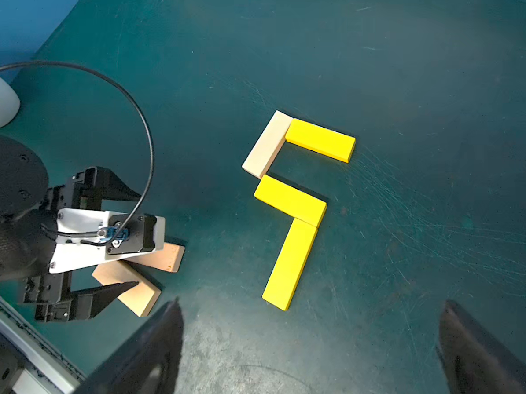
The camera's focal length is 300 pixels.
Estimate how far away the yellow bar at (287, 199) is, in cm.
38.5
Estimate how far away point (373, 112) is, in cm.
41.5
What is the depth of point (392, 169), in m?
0.380
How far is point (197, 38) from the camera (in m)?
0.523
